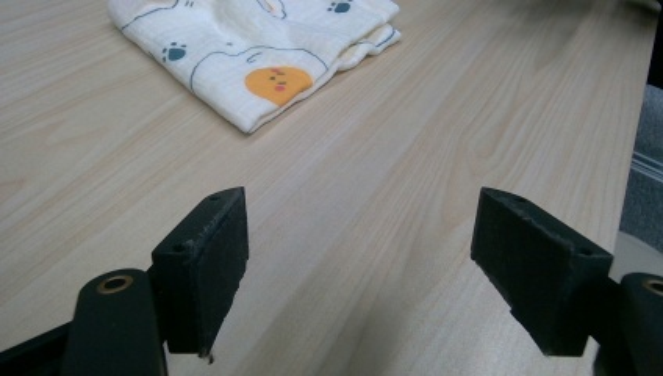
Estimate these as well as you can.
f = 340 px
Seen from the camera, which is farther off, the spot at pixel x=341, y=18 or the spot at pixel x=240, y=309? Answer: The spot at pixel x=341, y=18
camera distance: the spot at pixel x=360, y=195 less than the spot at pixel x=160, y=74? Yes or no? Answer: Yes
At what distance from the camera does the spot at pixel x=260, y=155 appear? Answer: Around 0.172 m
